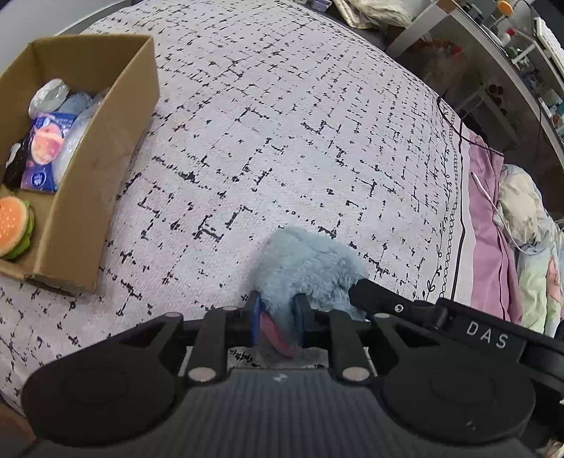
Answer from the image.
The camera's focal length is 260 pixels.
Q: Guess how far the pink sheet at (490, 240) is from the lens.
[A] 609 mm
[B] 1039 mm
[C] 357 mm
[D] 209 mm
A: C
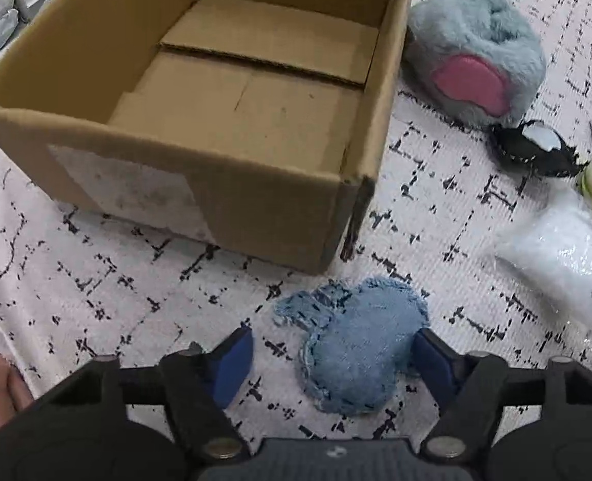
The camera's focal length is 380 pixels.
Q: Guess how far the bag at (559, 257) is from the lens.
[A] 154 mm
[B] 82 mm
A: A
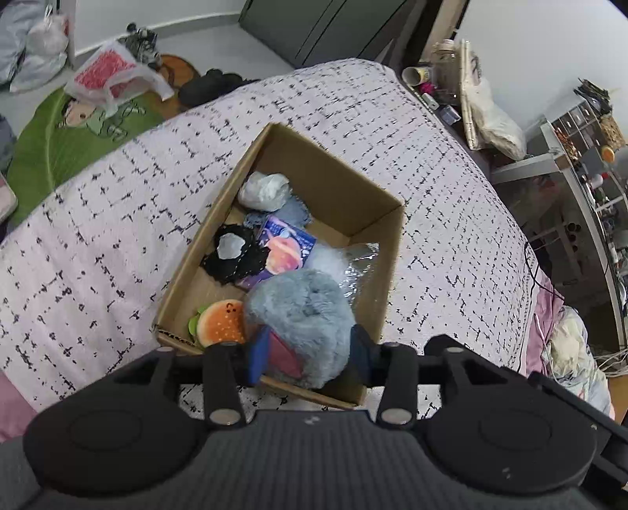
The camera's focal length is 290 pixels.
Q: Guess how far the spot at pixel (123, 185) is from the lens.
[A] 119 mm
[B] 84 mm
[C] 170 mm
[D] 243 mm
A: D
